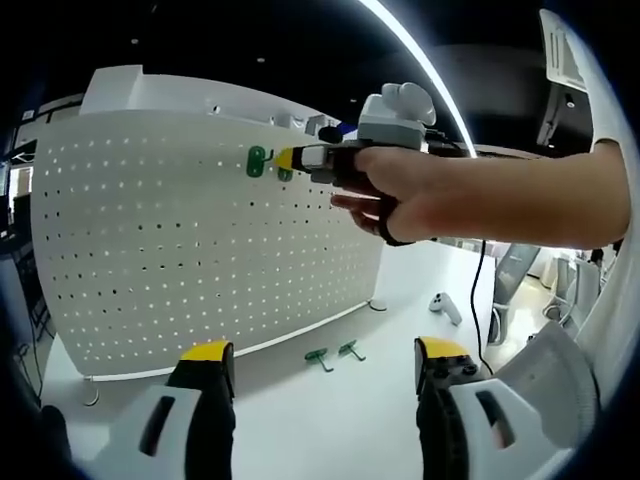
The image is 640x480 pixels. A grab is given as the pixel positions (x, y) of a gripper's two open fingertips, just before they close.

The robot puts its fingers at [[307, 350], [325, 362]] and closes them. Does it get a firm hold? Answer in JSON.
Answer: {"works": true}

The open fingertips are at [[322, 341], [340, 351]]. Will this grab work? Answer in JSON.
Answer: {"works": false, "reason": "misses"}

